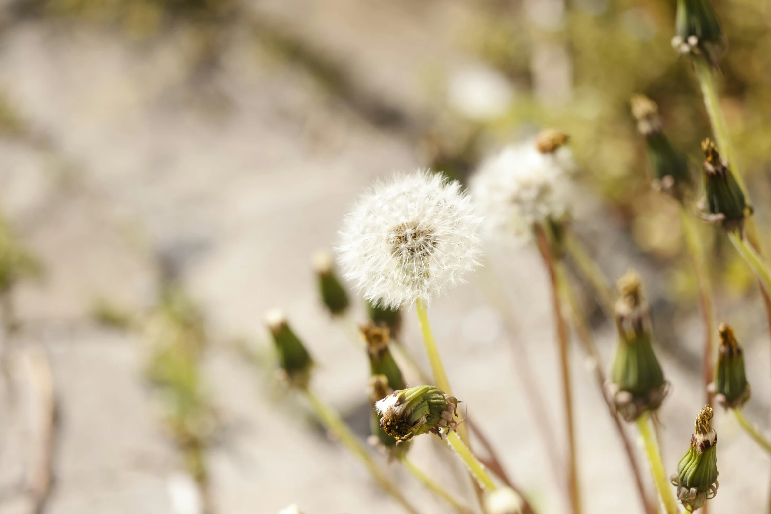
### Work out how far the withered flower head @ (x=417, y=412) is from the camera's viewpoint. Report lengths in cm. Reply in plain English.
From the lens, the withered flower head @ (x=417, y=412) is about 22.9 centimeters away.

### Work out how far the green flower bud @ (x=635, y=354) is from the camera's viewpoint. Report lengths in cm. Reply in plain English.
From the lens, the green flower bud @ (x=635, y=354) is about 23.6 centimeters away.

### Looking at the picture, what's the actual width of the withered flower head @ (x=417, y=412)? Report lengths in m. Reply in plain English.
In reality, the withered flower head @ (x=417, y=412) is 0.013 meters wide.

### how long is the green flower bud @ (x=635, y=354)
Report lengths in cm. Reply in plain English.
In the real world, the longest dimension of the green flower bud @ (x=635, y=354) is about 4.1 centimeters.

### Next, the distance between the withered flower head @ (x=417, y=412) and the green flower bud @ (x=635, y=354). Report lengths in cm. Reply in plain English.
Going straight from the withered flower head @ (x=417, y=412) to the green flower bud @ (x=635, y=354) covers 6.4 centimeters.

